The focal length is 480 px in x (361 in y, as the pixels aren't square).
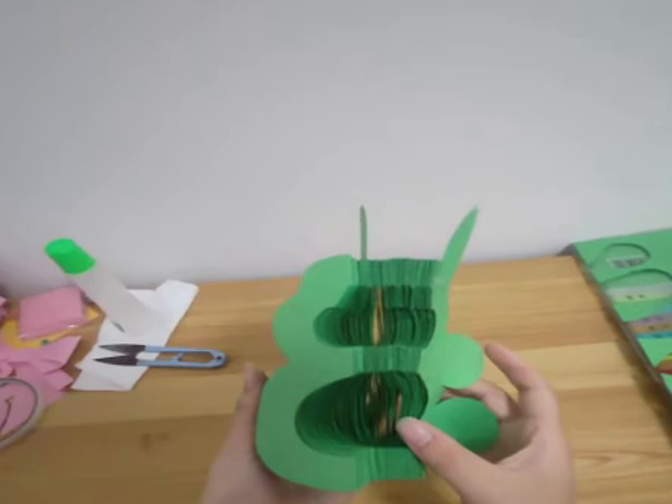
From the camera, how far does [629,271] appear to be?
43.6 cm

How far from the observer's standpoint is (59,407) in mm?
376

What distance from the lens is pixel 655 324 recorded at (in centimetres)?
38.0

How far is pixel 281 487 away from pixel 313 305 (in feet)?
0.372

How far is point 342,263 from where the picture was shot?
0.209 metres

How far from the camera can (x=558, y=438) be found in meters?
0.204

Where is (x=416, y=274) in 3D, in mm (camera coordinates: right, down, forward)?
(37, 14, 217)

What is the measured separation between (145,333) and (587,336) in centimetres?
39.0

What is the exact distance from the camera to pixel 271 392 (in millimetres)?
207

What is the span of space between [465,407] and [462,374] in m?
0.024

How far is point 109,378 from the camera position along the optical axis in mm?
395

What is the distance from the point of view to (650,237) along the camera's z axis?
0.461 m

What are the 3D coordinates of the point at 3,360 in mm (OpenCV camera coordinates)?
(-289, 127, 416)

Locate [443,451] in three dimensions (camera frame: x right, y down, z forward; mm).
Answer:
(47, 114, 190)

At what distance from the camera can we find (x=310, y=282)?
211mm
